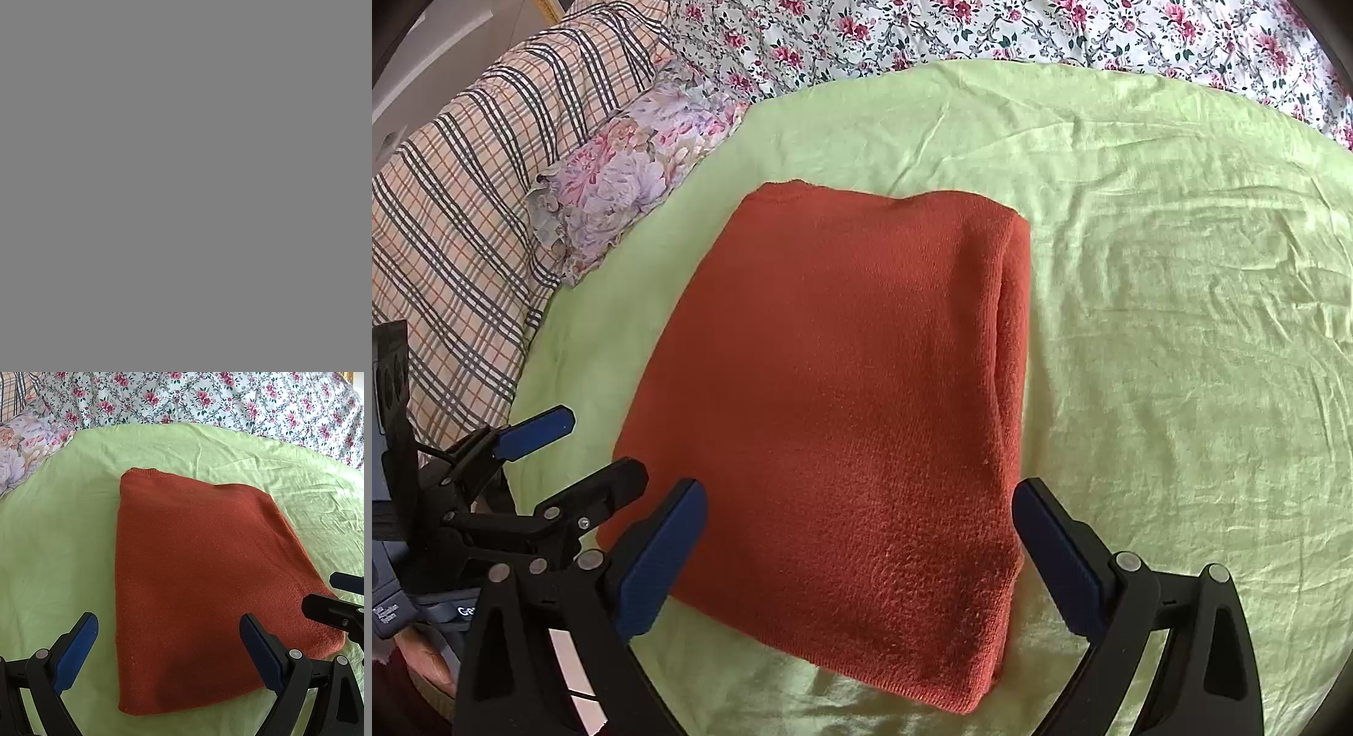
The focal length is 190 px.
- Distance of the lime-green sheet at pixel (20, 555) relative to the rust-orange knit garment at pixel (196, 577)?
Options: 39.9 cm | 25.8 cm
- 25.8 cm
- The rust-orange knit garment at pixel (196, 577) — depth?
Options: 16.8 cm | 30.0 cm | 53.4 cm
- 16.8 cm
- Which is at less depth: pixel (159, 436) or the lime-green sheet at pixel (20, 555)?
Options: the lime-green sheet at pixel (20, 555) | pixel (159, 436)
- the lime-green sheet at pixel (20, 555)
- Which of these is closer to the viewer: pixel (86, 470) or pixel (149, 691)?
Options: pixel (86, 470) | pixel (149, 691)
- pixel (149, 691)
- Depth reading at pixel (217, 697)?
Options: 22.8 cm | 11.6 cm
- 11.6 cm
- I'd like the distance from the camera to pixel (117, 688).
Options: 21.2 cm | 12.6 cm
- 12.6 cm
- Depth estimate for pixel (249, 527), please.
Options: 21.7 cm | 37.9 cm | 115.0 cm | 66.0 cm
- 21.7 cm
